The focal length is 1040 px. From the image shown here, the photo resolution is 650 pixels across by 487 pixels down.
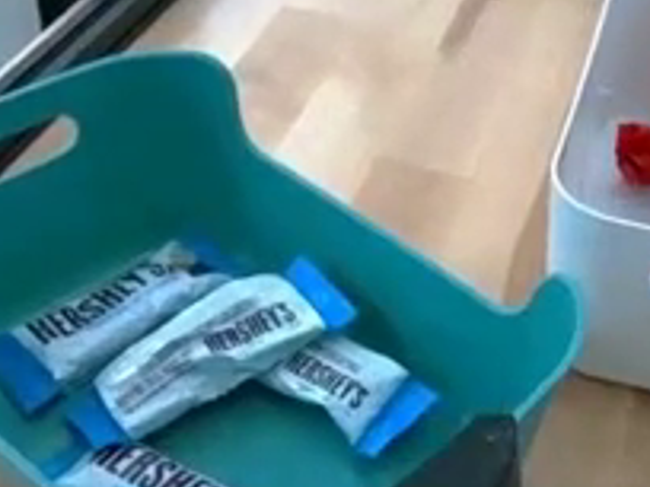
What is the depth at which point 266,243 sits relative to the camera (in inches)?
15.71

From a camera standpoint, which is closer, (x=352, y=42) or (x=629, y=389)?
(x=629, y=389)

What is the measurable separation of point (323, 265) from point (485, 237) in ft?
0.29

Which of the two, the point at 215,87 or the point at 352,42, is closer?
the point at 215,87

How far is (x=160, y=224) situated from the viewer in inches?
16.18

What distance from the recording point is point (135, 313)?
0.38 metres

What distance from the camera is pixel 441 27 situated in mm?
560

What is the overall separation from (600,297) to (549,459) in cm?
5.9

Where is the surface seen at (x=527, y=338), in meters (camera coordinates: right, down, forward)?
(0.062, 0.029, 0.311)

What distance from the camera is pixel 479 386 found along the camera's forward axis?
33.9 centimetres

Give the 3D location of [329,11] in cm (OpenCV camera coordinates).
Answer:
(0.5, -12.4, 56.9)

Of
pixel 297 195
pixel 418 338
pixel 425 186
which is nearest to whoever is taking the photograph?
pixel 418 338

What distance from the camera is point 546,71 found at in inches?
20.86

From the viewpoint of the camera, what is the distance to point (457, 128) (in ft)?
1.61

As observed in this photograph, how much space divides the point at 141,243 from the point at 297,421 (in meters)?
0.10

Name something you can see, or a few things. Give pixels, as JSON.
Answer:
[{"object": "white bin", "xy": [600, 205]}]

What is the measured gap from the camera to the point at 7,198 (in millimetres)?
374

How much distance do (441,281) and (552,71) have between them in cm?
23.0
